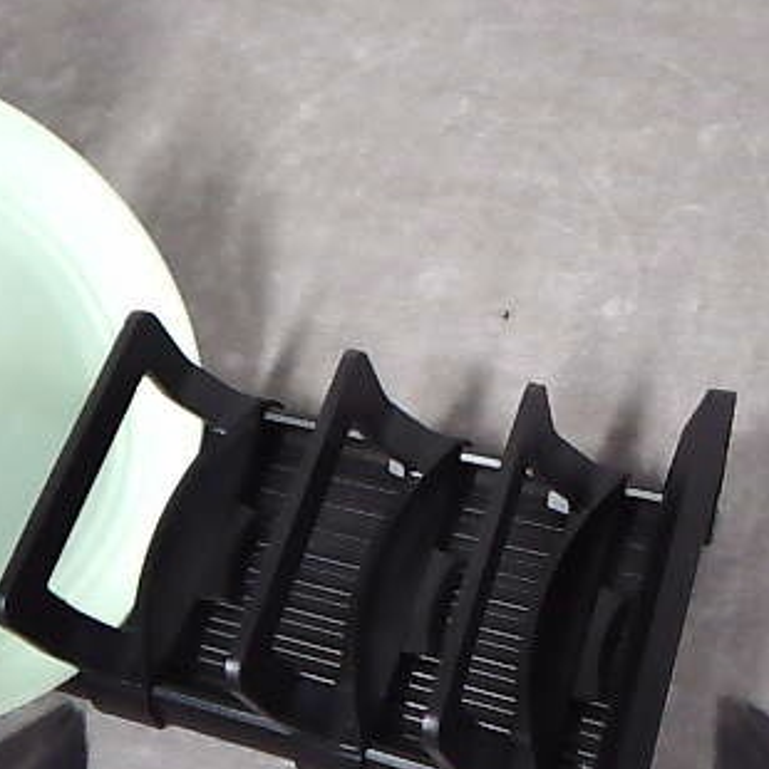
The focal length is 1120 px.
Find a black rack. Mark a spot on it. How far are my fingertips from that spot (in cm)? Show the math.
Where the fingertips would meet: at (408, 739), depth ≈ 12.3 cm
Black rack: at (375, 604), depth ≈ 34.2 cm
Ahead = object depth - fingertip depth = 34.2 - 12.3 = 21.9 cm
Right of the fingertips ≈ -0.8 cm
Down from the fingertips ≈ 1.1 cm
Straight-line distance = √(ahead² + right² + down²) = √(21.9² + (-0.8)² + 1.1²) = 21.9 cm
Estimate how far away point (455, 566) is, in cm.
36.1
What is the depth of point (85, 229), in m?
0.375
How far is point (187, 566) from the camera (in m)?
0.363
